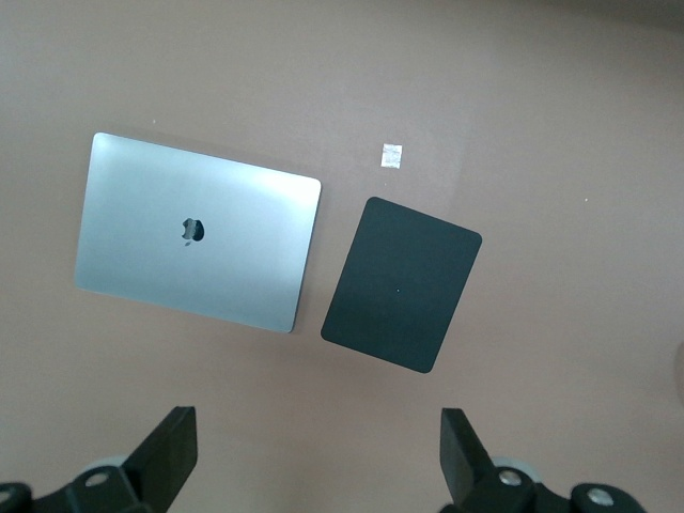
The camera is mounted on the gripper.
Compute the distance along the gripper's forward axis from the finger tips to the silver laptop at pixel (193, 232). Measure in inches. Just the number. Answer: 15.0
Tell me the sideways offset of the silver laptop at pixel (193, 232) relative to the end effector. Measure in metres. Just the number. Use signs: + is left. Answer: +0.188
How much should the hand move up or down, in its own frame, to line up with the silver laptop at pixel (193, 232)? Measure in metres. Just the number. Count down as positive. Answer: -0.066
